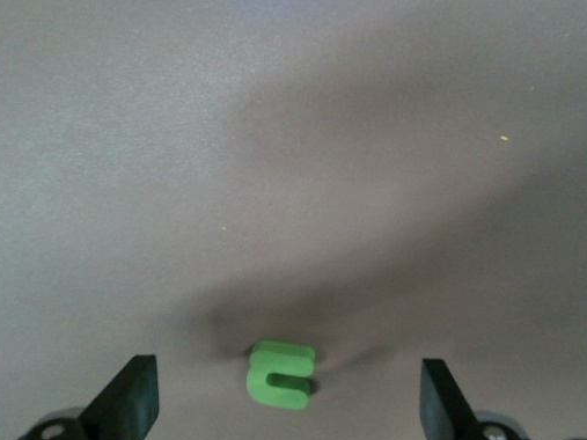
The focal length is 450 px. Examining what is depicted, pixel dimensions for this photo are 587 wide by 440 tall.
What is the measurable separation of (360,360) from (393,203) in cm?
6.3

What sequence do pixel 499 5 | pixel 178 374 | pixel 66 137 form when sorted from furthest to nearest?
pixel 178 374 → pixel 66 137 → pixel 499 5

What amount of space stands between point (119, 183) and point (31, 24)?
0.059 metres

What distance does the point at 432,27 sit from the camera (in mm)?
140

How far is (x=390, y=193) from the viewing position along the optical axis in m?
0.156

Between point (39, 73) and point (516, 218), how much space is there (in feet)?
0.568

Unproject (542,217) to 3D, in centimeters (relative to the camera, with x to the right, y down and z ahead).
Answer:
(8.8, -0.1, 15.3)

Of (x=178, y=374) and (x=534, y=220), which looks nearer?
(x=534, y=220)

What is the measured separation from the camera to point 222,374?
18.1cm

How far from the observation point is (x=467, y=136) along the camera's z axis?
0.148m

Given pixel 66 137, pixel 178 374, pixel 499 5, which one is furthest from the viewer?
pixel 178 374

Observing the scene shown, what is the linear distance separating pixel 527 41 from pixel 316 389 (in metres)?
0.148

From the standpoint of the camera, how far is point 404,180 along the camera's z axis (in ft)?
0.505

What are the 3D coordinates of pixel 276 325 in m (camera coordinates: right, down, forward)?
(-0.006, 0.040, 0.173)

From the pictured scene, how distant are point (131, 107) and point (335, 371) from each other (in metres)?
0.123

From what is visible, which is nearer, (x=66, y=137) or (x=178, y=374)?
(x=66, y=137)

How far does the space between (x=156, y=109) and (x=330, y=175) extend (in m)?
0.064

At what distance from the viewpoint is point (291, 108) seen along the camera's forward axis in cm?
15.1

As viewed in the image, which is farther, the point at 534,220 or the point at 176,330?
the point at 176,330

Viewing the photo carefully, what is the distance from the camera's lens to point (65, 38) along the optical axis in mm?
153

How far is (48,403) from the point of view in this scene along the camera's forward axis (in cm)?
19.2

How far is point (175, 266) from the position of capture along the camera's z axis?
170 mm

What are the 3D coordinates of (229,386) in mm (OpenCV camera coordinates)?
(-25, 66, 182)
